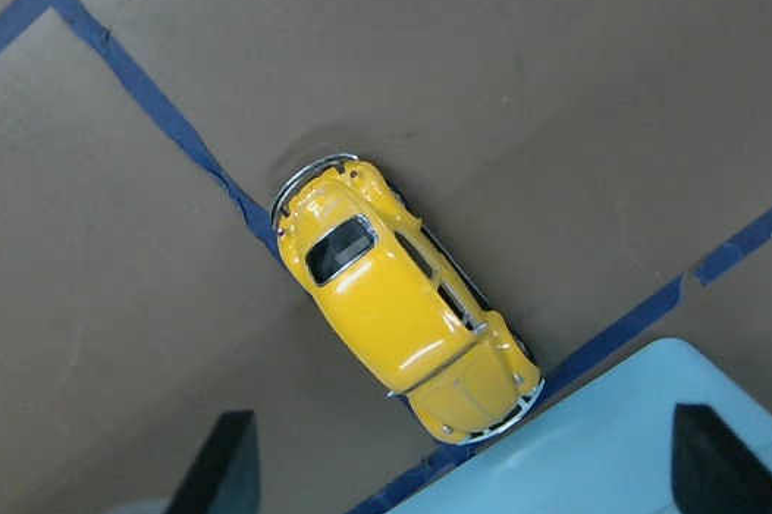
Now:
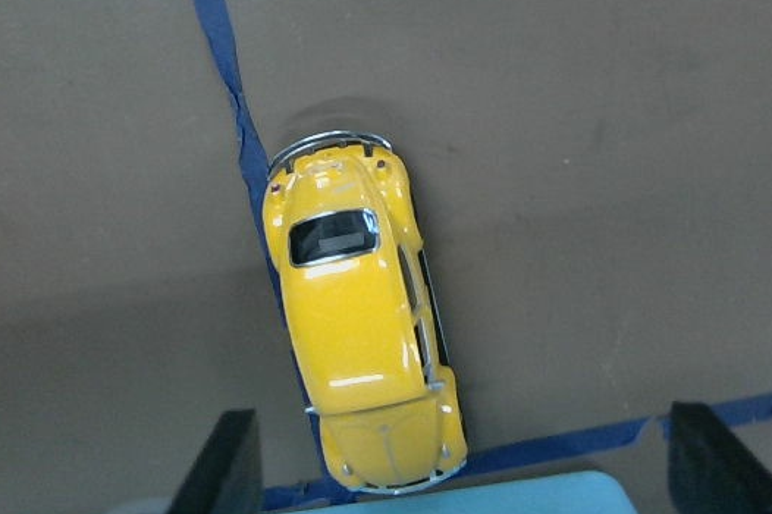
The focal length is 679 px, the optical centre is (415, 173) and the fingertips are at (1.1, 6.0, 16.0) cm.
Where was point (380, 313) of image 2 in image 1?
[407, 293]
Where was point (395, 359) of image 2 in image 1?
[438, 323]
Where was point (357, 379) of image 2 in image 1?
[417, 354]
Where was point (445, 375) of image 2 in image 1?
[490, 317]
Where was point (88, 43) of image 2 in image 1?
[89, 189]
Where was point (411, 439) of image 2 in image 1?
[484, 381]
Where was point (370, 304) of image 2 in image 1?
[396, 289]
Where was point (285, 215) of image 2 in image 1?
[298, 250]
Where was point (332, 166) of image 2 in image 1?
[317, 194]
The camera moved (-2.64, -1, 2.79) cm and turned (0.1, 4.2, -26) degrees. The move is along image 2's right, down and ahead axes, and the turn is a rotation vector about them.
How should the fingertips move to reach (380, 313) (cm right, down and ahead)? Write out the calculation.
Match in image 1: (407, 293)
Lens distortion: small
Corrected for the turn = (407, 293) rotated by (-0.1, -4.2, 26) degrees = (306, 268)
Disparity in x = 306 − 380 = -74 px
Pixels from centre = 306 − 415 = -109 px
Depth = (focal length × move right − pixels from centre × move ahead) ÷ disparity = (679 × (-2.64) − (-109) × 2.79) ÷ (-74) = (-1792.56 − (-304.11)) ÷ (-74) = -1488.45 ÷ (-74) = 20.1 cm
Right of the camera = (x − centre x) × depth ÷ focal length = (380 − 415) × 20.1 ÷ 679 = -1.0 cm
Down from the camera = (y − centre y) × depth ÷ focal length = (313 − 173) × 20.1 ÷ 679 = 4.1 cm
Offset = (right, down, depth) − fingertips = (-1.0, 4.1, 20.1) − (1.1, 6.0, 16.0) = (-2.1, -1.9, 4.1) cm
Between the fingers? no
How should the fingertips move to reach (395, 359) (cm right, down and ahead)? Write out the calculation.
Match in image 1: (438, 323)
Lens distortion: small
Corrected for the turn = (438, 323) rotated by (-0.1, -4.2, 26) degrees = (321, 309)
Disparity in x = 321 − 395 = -74 px
Pixels from centre = 321 − 415 = -94 px
Depth = (focal length × move right − pixels from centre × move ahead) ÷ disparity = (679 × (-2.64) − (-94) × 2.79) ÷ (-74) = (-1792.56 − (-262.26)) ÷ (-74) = -1530.3 ÷ (-74) = 20.7 cm
Right of the camera = (x − centre x) × depth ÷ focal length = (395 − 415) × 20.7 ÷ 679 = -0.6 cm
Down from the camera = (y − centre y) × depth ÷ focal length = (359 − 173) × 20.7 ÷ 679 = 5.7 cm
Offset = (right, down, depth) − fingertips = (-0.6, 5.7, 20.7) − (1.1, 6.0, 16.0) = (-1.7, -0.3, 4.7) cm
Between the fingers? no
